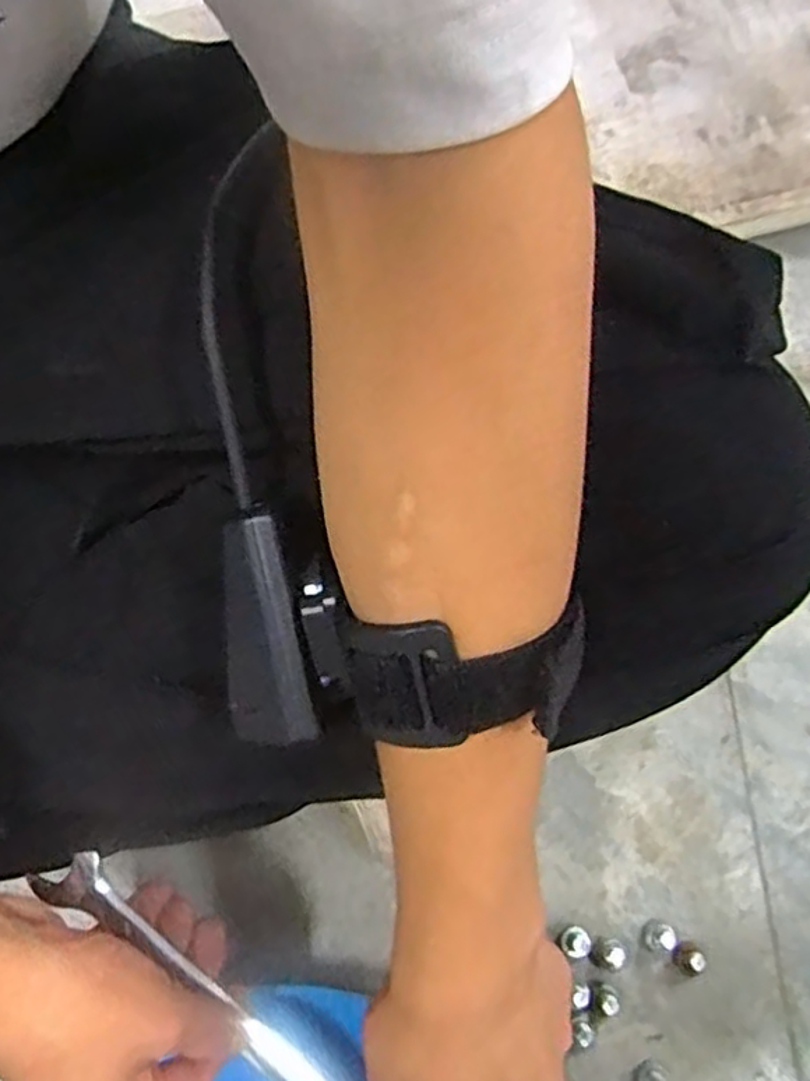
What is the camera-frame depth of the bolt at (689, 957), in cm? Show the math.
Edge pixels: (689, 942), (689, 977)
True span across the line of sight ~ 1.6 cm
Span in pixels = 977 - 942 = 35 px
Focal length ~ 850 px
Depth = focal length * true span / span in pixels = 850 * 1.6 / 35 = 38.9 cm
